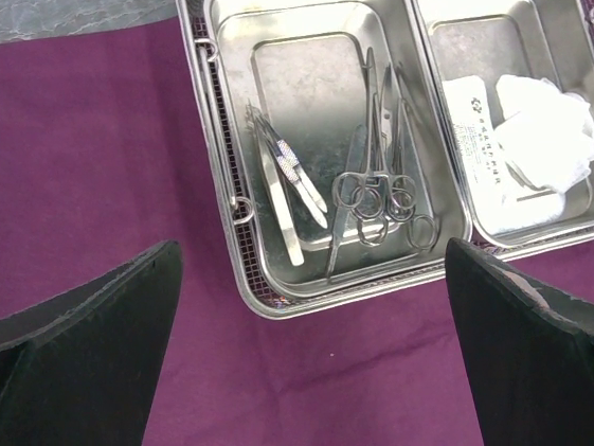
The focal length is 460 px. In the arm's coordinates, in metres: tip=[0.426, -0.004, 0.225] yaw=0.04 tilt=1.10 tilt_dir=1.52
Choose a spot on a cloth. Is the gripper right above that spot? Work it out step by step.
Cloth: pixel (37, 171)
Where the gripper would land: (272, 270)
Gap right in the picture ≈ -0.168 m
Gap up in the picture ≈ 0.073 m
Picture right, in the arm's axes = (cos(yaw), sin(yaw)) = (cos(0.04), sin(0.04)) = (0.999, 0.040)
Picture up, in the arm's axes = (-sin(yaw), cos(yaw)) = (-0.040, 0.999)
Move = gap right * picture right + gap up * picture up = -0.168 * (0.999, 0.040) + 0.073 * (-0.040, 0.999) = (-0.171, 0.066) m
Goal = tip + move = (0.426, -0.004) + (-0.171, 0.066) = (0.255, 0.062) m
Length of the move = sqrt((-0.171)^2 + 0.066^2) = 0.183 m
Lined up (within 0.02 m)? 0.183 >= 0.02, so no
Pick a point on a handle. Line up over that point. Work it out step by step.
Handle: pixel (205, 58)
Where the gripper would land: (272, 270)
Gap right in the picture ≈ -0.047 m
Gap up in the picture ≈ 0.136 m
Picture right, in the arm's axes = (cos(yaw), sin(yaw)) = (cos(0.04), sin(0.04)) = (0.999, 0.040)
Picture up, in the arm's axes = (-sin(yaw), cos(yaw)) = (-0.040, 0.999)
Move = gap right * picture right + gap up * picture up = -0.047 * (0.999, 0.040) + 0.136 * (-0.040, 0.999) = (-0.052, 0.134) m
Goal = tip + move = (0.426, -0.004) + (-0.052, 0.134) = (0.374, 0.130) m
Length of the move = sqrt((-0.052)^2 + 0.134^2) = 0.144 m
Lined up before the move (within 0.02 m)? 0.144 >= 0.02, so no
